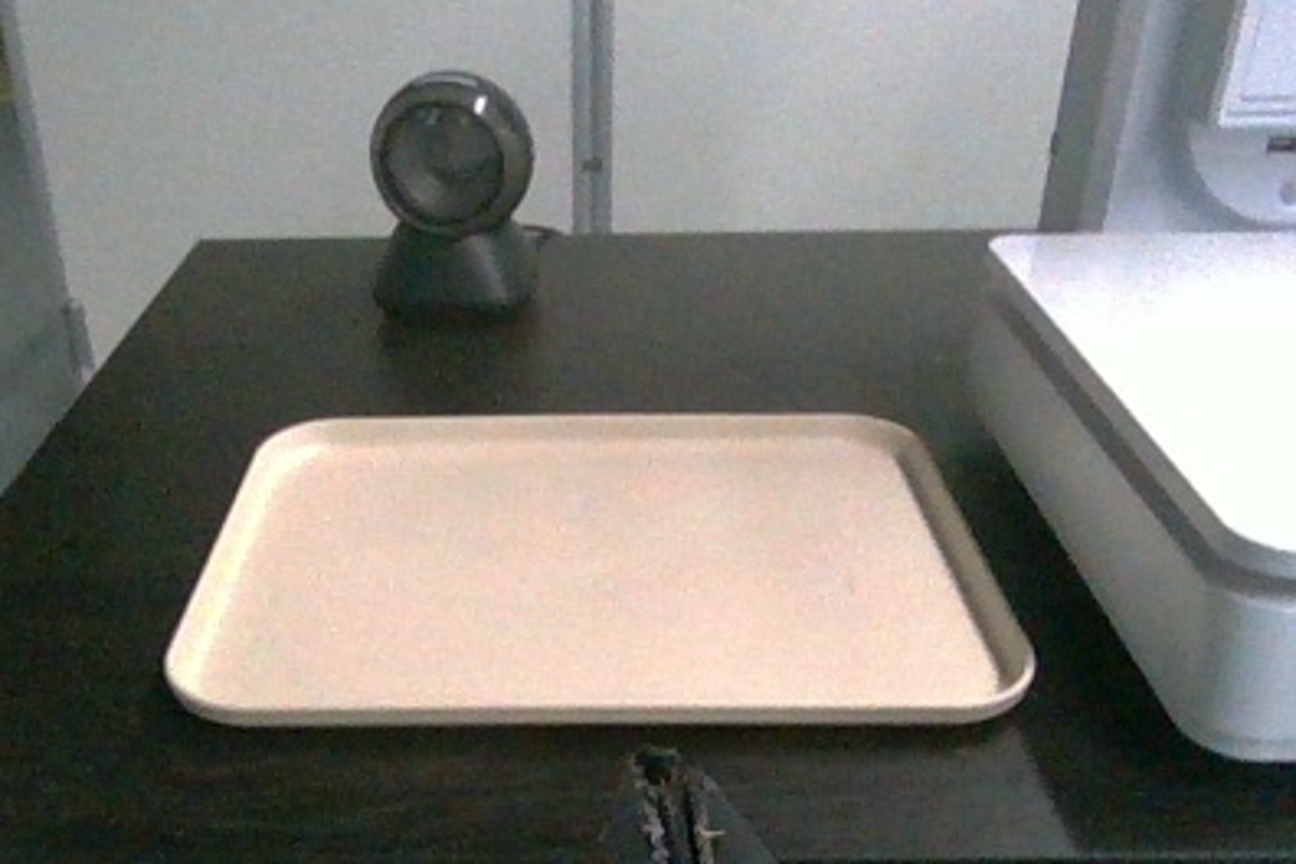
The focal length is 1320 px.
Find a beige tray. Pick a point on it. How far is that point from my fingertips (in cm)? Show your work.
Where the fingertips would meet: at (660, 841), depth ≈ 10.0 cm
Beige tray: at (466, 564), depth ≈ 53.0 cm
Forward = object depth − fingertip depth = 53.0 − 10.0 = 43.0 cm
Right of the fingertips ≈ -4.1 cm
Down from the fingertips ≈ -1.4 cm
Distance = √(forward² + right² + down²) = √(43.0² + (-4.1)² + (-1.4)²) = 43.2 cm
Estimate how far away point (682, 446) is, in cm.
61.0
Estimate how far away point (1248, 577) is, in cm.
37.9
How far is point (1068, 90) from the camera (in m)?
0.70
